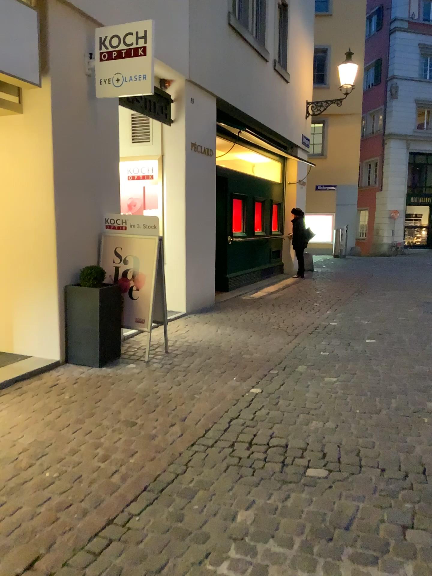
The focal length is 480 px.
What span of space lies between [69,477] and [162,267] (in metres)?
2.42

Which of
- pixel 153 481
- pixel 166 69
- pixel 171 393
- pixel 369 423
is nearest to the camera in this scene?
pixel 153 481

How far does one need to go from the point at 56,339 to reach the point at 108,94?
2256 mm

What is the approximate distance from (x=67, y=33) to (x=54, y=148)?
3.37 feet

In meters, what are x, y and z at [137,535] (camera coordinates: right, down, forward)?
(-0.32, 1.06, 1.98)

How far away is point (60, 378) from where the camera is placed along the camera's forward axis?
3.87 m

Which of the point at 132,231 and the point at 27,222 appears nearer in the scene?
the point at 27,222

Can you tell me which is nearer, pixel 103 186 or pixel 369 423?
pixel 369 423

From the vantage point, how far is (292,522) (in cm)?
204

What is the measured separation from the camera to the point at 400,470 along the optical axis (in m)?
2.43

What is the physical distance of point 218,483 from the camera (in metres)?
2.37

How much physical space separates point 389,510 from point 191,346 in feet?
9.81

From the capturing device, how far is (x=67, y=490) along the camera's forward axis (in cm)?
231

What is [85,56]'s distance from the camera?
431 cm

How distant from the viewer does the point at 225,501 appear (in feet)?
7.25

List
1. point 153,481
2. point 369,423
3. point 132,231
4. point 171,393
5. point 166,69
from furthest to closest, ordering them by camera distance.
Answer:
point 132,231, point 166,69, point 171,393, point 369,423, point 153,481

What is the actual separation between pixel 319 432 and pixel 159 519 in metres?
1.22

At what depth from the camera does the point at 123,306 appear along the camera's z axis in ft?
14.8

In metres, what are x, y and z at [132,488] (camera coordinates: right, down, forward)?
(-0.41, 1.02, 2.35)

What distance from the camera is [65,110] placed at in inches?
165

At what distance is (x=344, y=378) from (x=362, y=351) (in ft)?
2.74

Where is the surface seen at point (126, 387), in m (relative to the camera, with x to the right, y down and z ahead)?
(-0.70, 0.82, 3.72)
